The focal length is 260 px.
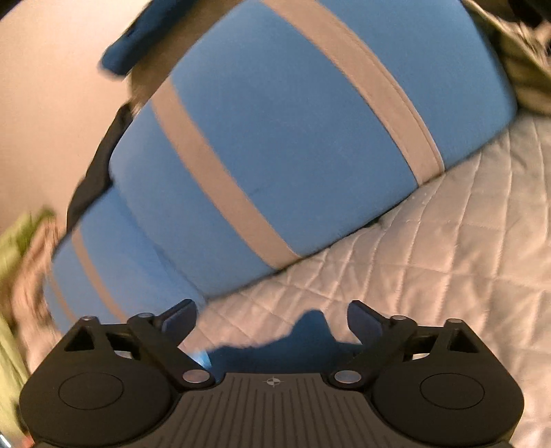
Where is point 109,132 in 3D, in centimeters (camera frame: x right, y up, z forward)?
(-30.7, 20.2, 38.2)

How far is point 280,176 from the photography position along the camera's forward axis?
11.27 inches

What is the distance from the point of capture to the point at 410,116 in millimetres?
220

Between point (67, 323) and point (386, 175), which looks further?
point (67, 323)

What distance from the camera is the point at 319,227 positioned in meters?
0.309

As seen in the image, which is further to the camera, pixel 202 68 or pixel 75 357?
pixel 202 68

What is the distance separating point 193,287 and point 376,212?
325 millimetres

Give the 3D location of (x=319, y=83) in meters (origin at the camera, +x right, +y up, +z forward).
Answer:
(0.047, 0.163, 0.229)

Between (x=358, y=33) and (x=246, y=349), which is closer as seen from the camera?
(x=358, y=33)

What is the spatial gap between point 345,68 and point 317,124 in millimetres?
70

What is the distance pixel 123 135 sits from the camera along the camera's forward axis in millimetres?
350

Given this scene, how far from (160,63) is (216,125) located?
0.236 metres

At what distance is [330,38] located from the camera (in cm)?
20.3

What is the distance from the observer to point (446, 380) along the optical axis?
0.155 ft

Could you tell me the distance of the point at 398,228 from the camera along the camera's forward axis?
249 mm

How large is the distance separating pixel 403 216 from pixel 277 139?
0.161m

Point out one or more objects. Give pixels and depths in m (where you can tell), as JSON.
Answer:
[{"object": "small light blue tag", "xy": [201, 358]}, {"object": "garment", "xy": [296, 348], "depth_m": 0.250}]

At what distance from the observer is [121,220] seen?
42.1 centimetres
